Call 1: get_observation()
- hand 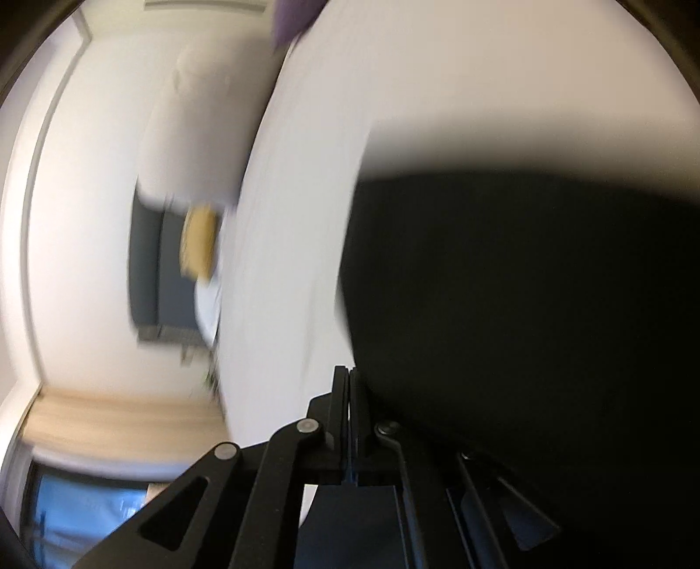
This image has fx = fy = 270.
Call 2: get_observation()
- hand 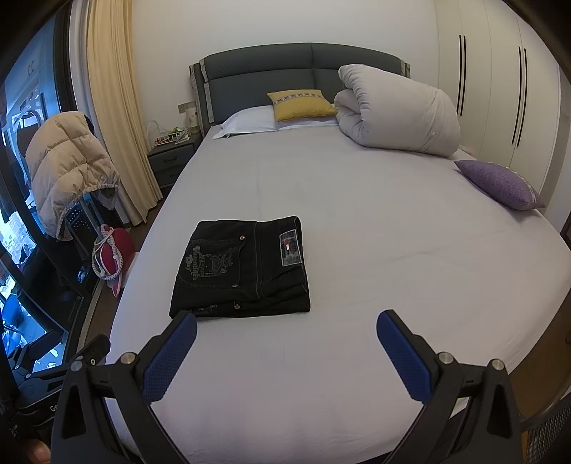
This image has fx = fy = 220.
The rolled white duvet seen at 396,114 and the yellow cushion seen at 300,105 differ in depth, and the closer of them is the rolled white duvet.
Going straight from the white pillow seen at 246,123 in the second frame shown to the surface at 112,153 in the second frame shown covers 4 feet.
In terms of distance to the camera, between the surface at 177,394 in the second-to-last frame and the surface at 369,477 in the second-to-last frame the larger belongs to the surface at 177,394 in the second-to-last frame.
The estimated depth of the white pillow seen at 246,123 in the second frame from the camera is 5 feet.
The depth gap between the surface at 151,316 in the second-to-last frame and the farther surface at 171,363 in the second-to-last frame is 1 foot.
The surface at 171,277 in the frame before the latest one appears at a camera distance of 6 feet.
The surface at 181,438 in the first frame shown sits 5 feet from the camera.
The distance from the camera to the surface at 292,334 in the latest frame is 1 foot.
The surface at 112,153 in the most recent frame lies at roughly 4 feet from the camera.
